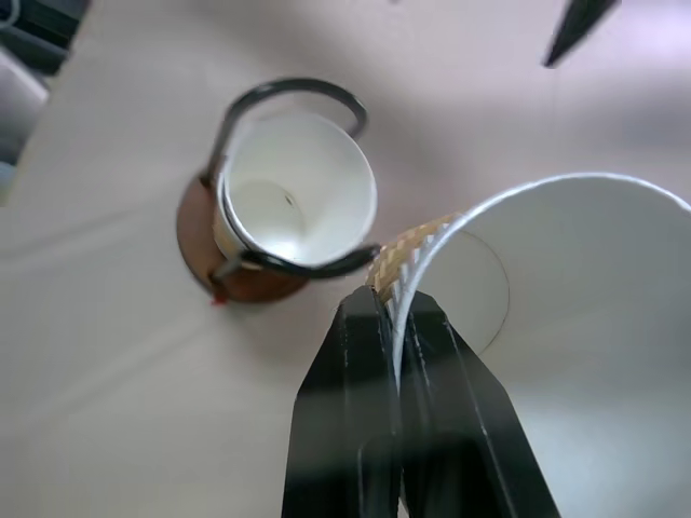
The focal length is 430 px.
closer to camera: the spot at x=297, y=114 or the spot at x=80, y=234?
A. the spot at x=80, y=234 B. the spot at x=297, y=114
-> B
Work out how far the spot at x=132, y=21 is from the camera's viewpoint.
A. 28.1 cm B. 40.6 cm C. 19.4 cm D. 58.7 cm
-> A
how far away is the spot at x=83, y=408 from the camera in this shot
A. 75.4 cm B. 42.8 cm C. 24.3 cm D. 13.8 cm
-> C
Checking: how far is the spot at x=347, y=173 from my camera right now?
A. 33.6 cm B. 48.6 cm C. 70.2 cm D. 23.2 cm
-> D
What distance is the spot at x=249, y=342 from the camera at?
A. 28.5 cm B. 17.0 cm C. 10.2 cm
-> A
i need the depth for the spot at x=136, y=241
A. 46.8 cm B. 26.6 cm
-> B
